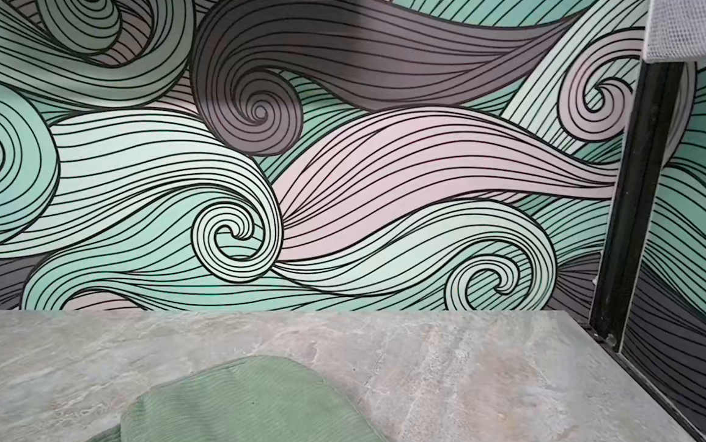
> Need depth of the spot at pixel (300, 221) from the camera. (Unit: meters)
0.528m.
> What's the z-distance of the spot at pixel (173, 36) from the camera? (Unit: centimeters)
46.8cm.
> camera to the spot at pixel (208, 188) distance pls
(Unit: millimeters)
515mm.
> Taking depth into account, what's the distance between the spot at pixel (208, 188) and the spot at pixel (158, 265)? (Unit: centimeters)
11.7cm.
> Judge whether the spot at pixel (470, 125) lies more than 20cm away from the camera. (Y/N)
Y.
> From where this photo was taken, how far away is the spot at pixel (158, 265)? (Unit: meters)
0.533m.
